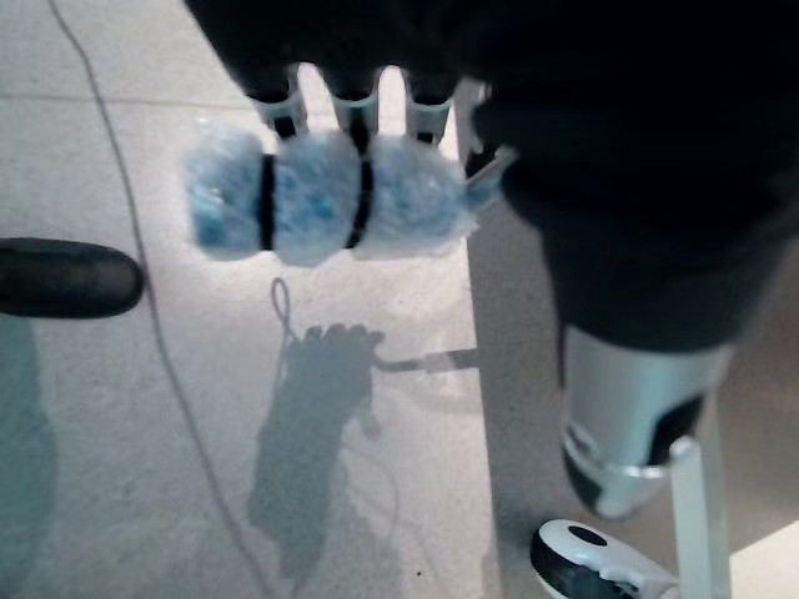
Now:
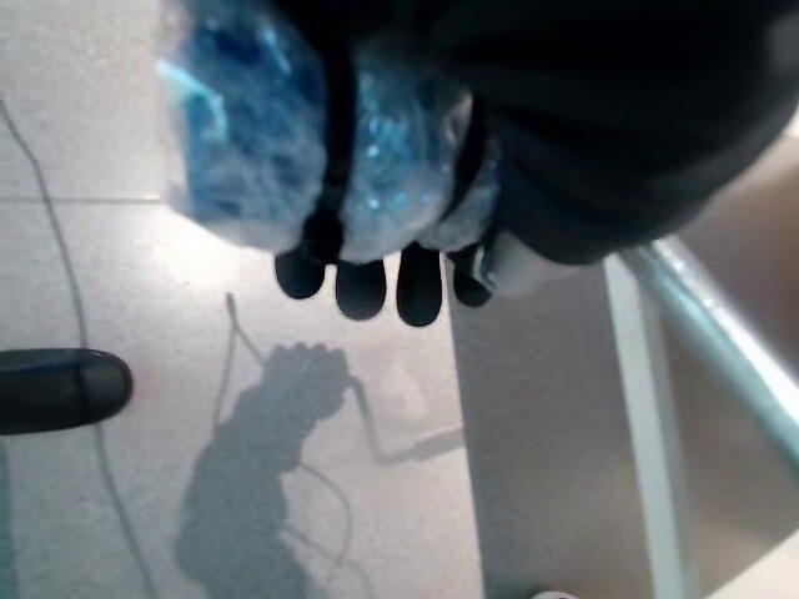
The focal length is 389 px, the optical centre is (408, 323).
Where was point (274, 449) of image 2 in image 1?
[282, 353]
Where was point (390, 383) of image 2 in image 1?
[401, 299]
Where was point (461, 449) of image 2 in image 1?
[473, 370]
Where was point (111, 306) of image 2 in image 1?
[123, 200]
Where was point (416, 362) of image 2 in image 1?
[428, 279]
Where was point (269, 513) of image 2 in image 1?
[277, 414]
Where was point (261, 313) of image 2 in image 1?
hidden
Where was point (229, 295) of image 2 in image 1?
hidden
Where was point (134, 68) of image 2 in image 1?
out of view
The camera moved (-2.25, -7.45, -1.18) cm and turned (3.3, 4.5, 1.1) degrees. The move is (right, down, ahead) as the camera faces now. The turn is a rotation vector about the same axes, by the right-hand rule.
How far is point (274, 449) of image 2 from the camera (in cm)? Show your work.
Same point in image 1: (282, 353)
Lens distortion: small
Without the rotation = (282, 353) rotated by (-3.3, -4.5, -1.1) degrees = (247, 380)
Shift in y = 380 - 449 = -69 px
Pixels from centre = 380 - 323 = 57 px
Depth = (focal length * move down - pixels from centre * move ahead) / shift = (389 * (-7.45) - 57 * (-1.18)) / (-69) = (-2898.05 - (-67.26)) / (-69) = -2830.79 / (-69) = 41.0 cm
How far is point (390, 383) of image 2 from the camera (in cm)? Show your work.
Same point in image 1: (401, 299)
Lens distortion: small
Without the rotation = (401, 299) rotated by (-3.3, -4.5, -1.1) degrees = (370, 322)
Shift in y = 322 - 383 = -61 px
Pixels from centre = 322 - 323 = -1 px
Depth = (focal length * move down - pixels from centre * move ahead) / shift = (389 * (-7.45) - (-1) * (-1.18)) / (-61) = (-2898.05 - 1.18) / (-61) = -2899.23 / (-61) = 47.5 cm
